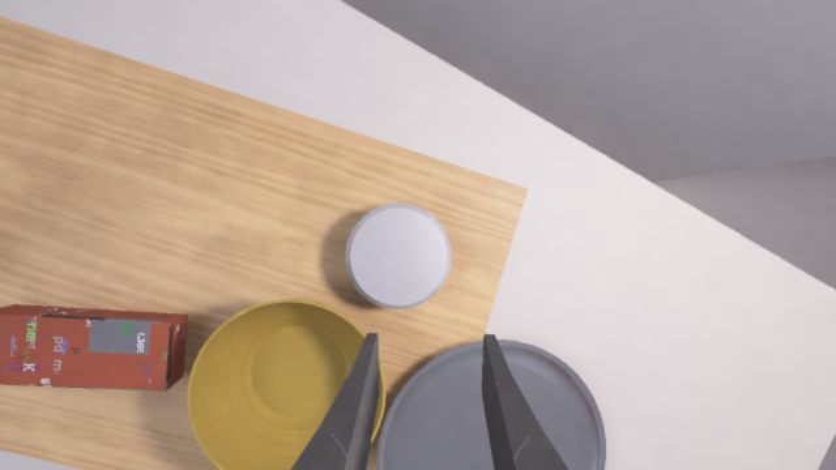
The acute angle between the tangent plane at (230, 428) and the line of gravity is 28 deg.
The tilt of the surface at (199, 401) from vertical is 14 deg.
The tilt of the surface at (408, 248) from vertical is 90 deg.
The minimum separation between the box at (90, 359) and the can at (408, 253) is 13.5 cm.
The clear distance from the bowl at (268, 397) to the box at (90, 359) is 2.9 cm.
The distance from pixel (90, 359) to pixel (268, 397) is 13.2 cm.
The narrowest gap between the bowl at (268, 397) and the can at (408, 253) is 2.3 cm.
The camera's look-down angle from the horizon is 83 deg.
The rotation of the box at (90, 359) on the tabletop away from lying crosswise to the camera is 5 deg.
